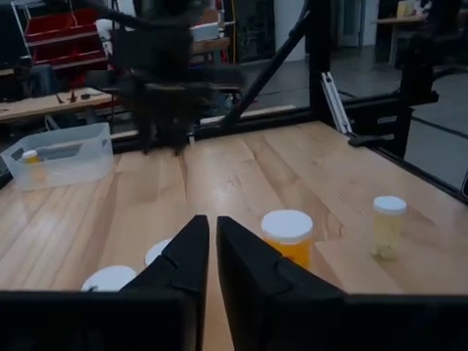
sideways move needed to align with the white cap @ x=287, y=224? Measure in cm. Tell me briefly. Answer: 7.9 centimetres right, more or less.
The white cap @ x=287, y=224: still ahead of the fingertips after they advance 28 centimetres in the direction they face? Return a boolean. Answer: False
The pale yellow translucent medicine bottle @ x=388, y=205 sits on which side of the fingers, left or right? Tell me briefly. Answer: The pale yellow translucent medicine bottle @ x=388, y=205? right.
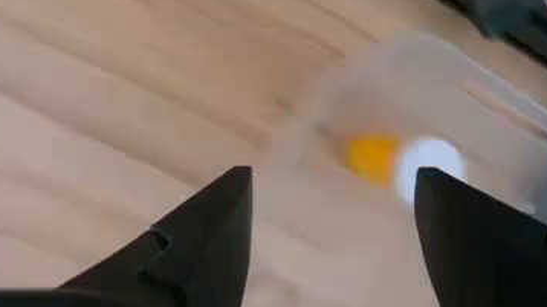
sideways move needed to align with the white cap? Measure in cm. Tell me briefly. Answer: 3.8 centimetres right, more or less.
The white cap: still ahead of the fingertips after they advance 10 centimetres in the direction they face? Return a boolean. Answer: False
